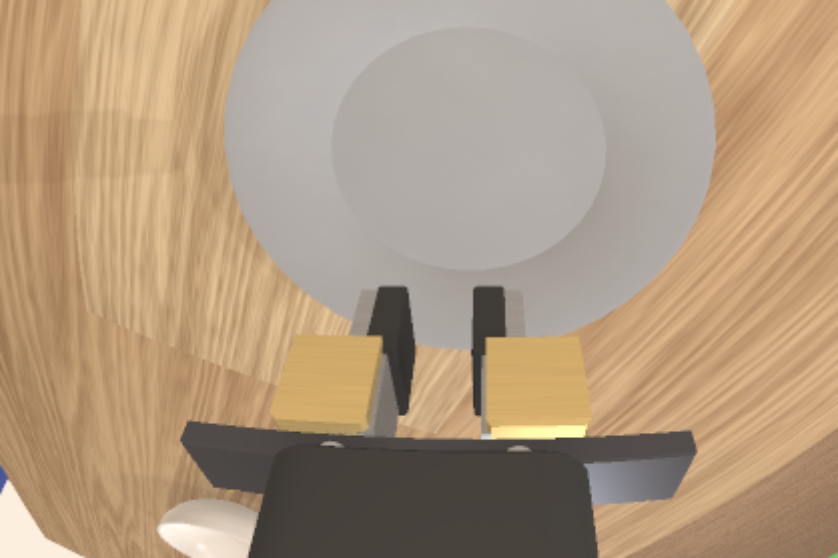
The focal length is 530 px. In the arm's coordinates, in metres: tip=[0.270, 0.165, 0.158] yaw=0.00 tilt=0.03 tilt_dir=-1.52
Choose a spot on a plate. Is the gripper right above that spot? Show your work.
Plate: pixel (470, 123)
Spot straight below the gripper: (457, 162)
Gap right in the image ≈ 0.005 m
Gap up in the image ≈ 0.016 m
Image right, in the arm's axes = (cos(yaw), sin(yaw)) = (cos(0.00), sin(0.00)) = (1.000, 0.000)
Image up, in the arm's axes = (-sin(yaw), cos(yaw)) = (0.000, 1.000)
Move = gap right · image right + gap up · image up = 0.005 · (1.000, 0.000) + 0.016 · (0.000, 1.000) = (0.005, 0.016) m
Target = tip + move = (0.270, 0.165) + (0.005, 0.016) = (0.275, 0.181) m
Length of the move = √(0.005² + 0.016²) = 0.017 m
Lined up (within 0.02 m)? 0.017 < 0.02, so yes
